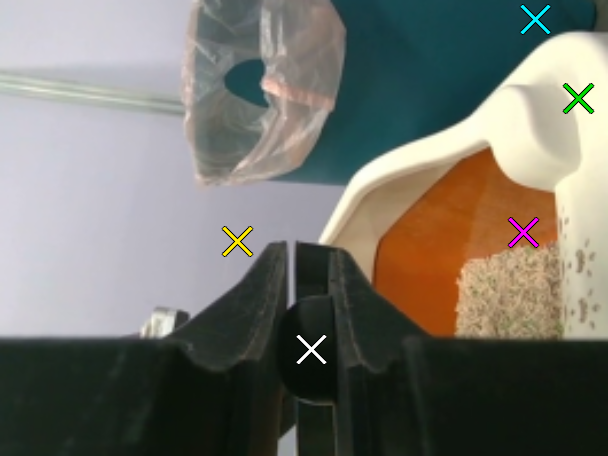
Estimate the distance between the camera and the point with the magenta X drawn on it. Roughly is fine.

approx. 366 mm

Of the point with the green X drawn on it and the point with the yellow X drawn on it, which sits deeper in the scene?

the point with the yellow X drawn on it

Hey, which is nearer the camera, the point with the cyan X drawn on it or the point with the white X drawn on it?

the point with the white X drawn on it

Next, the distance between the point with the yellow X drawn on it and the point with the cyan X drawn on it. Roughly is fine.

approx. 668 mm

